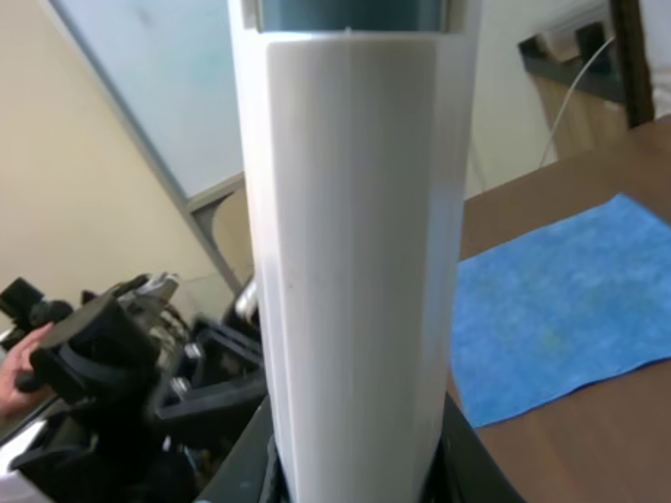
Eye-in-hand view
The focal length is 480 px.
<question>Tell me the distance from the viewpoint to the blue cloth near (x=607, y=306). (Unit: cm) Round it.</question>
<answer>51cm</answer>
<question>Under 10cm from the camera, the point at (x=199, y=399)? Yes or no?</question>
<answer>No</answer>
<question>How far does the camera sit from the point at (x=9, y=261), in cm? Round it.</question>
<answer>174cm</answer>
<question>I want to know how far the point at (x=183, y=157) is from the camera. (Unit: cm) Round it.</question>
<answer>149cm</answer>
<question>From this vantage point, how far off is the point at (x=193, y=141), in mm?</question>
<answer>1460mm</answer>
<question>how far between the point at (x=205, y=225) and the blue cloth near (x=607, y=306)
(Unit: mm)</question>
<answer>1314mm</answer>
